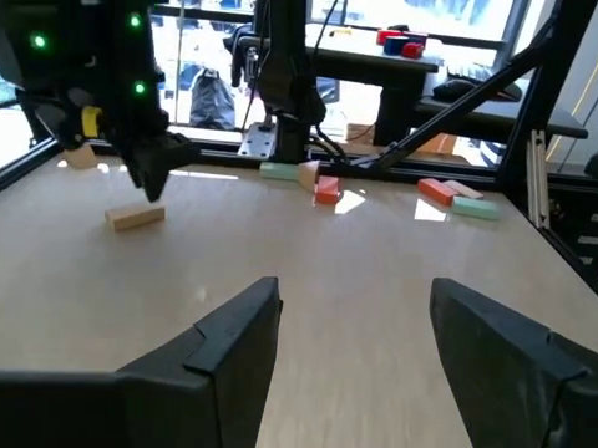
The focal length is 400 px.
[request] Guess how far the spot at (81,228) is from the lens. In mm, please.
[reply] It's roughly 461 mm from the lens.
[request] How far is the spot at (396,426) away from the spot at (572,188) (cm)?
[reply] Estimated: 55.5 cm.
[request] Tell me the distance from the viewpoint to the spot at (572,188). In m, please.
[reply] Around 0.640 m.
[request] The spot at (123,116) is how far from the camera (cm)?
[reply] Maybe 38.4 cm.
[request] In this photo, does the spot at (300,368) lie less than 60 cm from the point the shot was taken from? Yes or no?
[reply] Yes.
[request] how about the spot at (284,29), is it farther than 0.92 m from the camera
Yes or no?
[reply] No.
